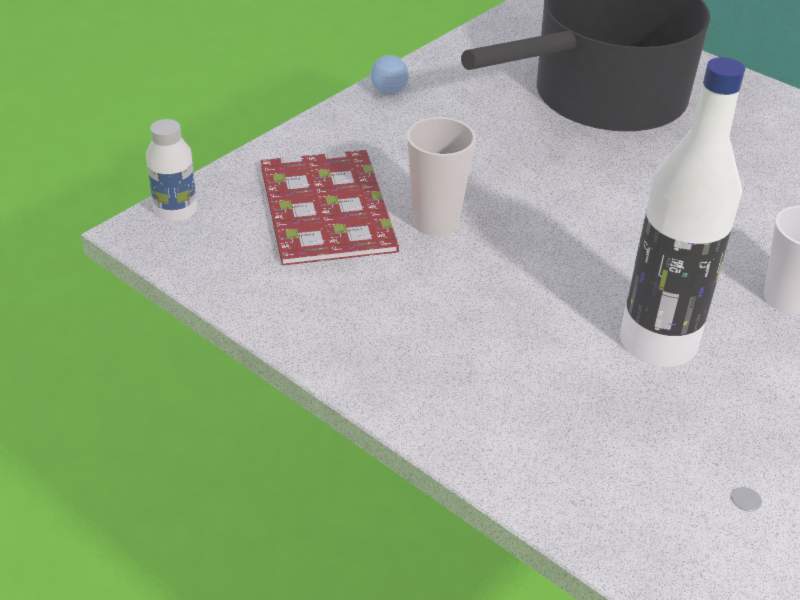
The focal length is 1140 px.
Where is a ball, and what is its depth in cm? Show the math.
Pixel: (389, 74)
Endpoints: (376, 61), (402, 87)
Span in the image = √((402 − 376)² + (87 − 61)²) = 37 px
Real span ≈ 4.5 cm
Distance = focal length × real span / span in the image = 1140 × 4.5 / 37 = 138.6 cm
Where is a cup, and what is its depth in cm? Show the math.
Pixel: (439, 172)
Endpoints: (441, 117), (441, 235)
Span in the image = 235 − 117 = 118 px
Real span ≈ 12.4 cm
Distance = focal length × real span / span in the image = 1140 × 12.4 / 118 = 119.8 cm
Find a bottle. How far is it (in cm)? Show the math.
Pixel: (170, 172)
Endpoints: (164, 119), (176, 220)
Span in the image = √((176 − 164)² + (220 − 119)²) = 102 px
Real span ≈ 11.1 cm
Distance = focal length × real span / span in the image = 1140 × 11.1 / 102 = 124.1 cm
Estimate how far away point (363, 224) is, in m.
1.223
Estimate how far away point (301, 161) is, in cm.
130.7
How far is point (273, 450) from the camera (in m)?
1.855
